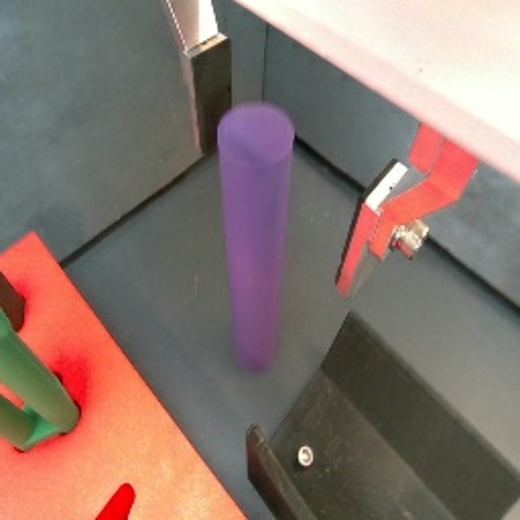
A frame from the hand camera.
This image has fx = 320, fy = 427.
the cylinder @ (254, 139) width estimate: 2.9cm
